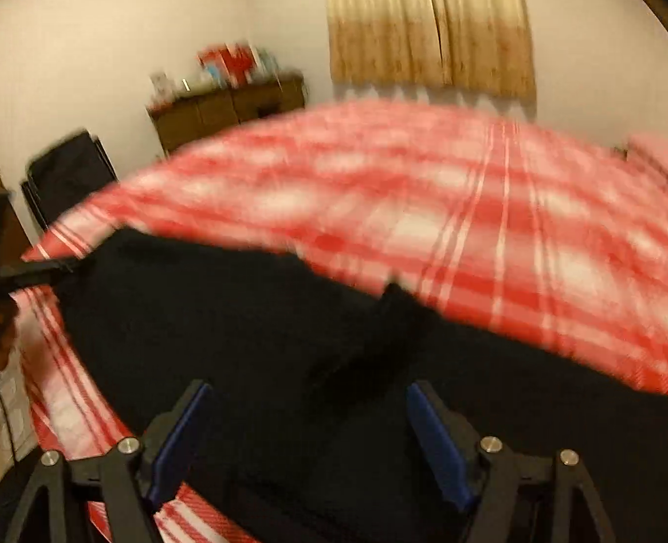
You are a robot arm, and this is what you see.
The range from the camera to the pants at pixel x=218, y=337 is 6.7 inches.
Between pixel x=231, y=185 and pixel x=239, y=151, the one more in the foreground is pixel x=231, y=185.
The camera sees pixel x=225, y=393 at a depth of 5.6 inches.
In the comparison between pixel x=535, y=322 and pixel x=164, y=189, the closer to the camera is pixel x=535, y=322.
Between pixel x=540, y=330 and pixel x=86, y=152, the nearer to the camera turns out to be pixel x=540, y=330.
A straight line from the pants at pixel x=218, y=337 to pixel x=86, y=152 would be 78.9 inches long.
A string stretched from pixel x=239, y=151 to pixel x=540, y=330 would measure 23.2 inches.
